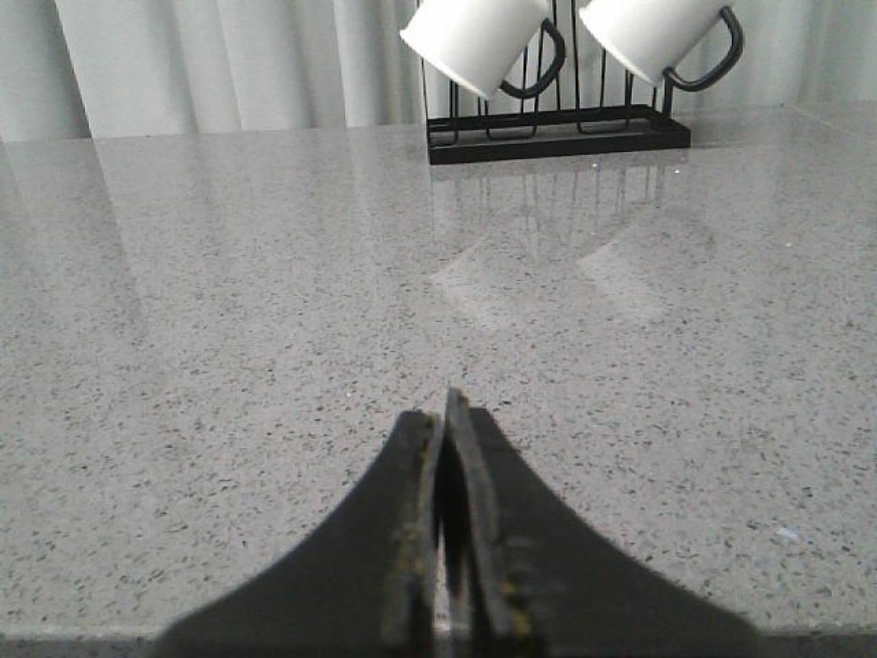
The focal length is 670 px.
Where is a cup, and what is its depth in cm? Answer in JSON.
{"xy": [473, 40], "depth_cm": 50.4}
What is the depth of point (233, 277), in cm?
38.4
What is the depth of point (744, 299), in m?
0.323
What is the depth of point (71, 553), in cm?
20.2
